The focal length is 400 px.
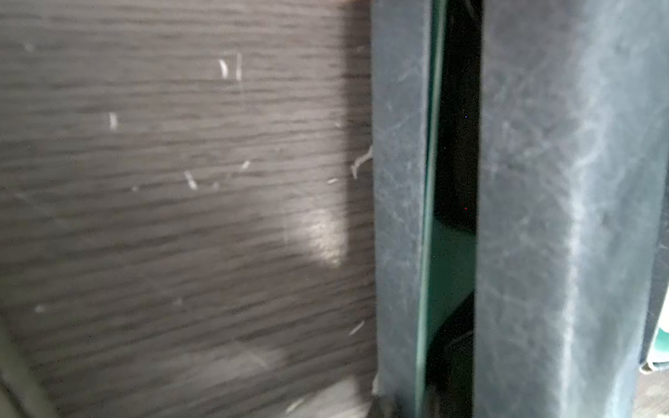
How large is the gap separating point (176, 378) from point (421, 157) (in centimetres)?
6.7

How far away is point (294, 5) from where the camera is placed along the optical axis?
0.268 ft

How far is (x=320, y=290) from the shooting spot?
0.100 meters

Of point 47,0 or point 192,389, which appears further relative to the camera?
point 192,389

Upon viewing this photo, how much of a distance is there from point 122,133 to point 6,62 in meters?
0.017

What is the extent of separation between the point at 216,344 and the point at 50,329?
0.028m

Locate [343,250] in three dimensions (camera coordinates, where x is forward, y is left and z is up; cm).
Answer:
(9.9, -0.3, -0.9)

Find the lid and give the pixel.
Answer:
(580, 155)

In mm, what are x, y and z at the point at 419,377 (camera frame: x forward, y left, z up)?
(82, -18, -32)

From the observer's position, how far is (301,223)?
9.4 centimetres

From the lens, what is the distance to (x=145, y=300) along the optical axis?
0.087 m

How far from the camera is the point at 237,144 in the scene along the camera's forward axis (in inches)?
3.36

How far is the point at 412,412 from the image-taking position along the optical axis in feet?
0.274

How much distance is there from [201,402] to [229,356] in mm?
11

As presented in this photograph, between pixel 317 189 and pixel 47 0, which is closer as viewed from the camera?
pixel 47 0

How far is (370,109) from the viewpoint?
0.093 m

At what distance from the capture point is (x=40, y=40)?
0.071 meters
